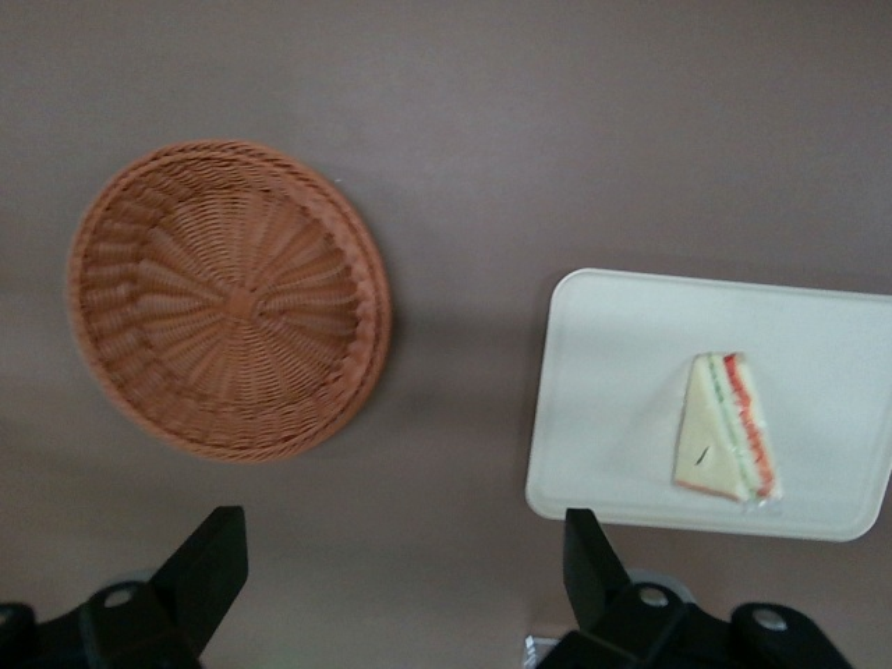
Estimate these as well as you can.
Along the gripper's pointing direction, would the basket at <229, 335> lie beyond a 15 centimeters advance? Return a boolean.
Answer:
true
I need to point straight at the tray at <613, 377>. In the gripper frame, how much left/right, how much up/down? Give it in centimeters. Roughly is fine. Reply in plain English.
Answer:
Shift 18 centimeters to the right and 5 centimeters down.
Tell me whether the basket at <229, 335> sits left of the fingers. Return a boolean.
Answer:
true
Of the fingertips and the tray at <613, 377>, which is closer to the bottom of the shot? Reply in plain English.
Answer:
The fingertips are closer to the bottom edge than the tray at <613, 377>.
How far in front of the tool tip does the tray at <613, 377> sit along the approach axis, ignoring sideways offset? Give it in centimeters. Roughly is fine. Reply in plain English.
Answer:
About 38 centimeters.
